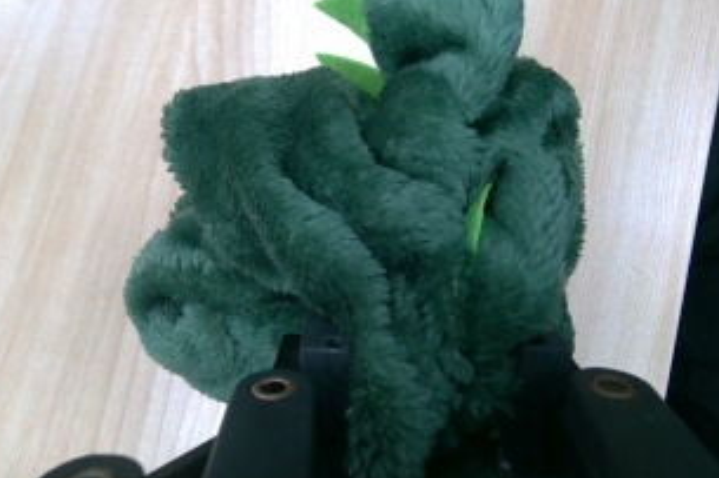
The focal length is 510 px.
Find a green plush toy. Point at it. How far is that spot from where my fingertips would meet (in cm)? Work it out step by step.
Where the fingertips would meet: at (402, 311), depth ≈ 11.4 cm
Green plush toy: at (380, 206), depth ≈ 7.3 cm
Ahead = object depth - fingertip depth = 7.3 - 11.4 = -4.1 cm
Right of the fingertips ≈ -0.6 cm
Down from the fingertips ≈ -1.8 cm
Straight-line distance = sqrt(ahead^2 + right^2 + down^2) = sqrt((-4.1)^2 + (-0.6)^2 + (-1.8)^2) = 4.5 cm
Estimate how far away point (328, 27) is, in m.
0.254
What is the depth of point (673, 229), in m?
0.241
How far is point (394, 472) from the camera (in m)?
0.075
